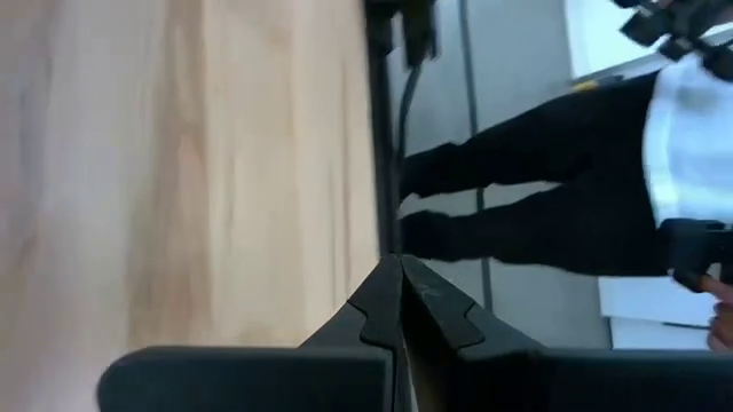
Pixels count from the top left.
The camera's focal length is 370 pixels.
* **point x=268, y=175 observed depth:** 174 mm.
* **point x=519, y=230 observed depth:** 733 mm.
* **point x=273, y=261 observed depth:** 172 mm.
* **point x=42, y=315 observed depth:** 116 mm.
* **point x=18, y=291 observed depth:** 113 mm.
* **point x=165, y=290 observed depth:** 140 mm.
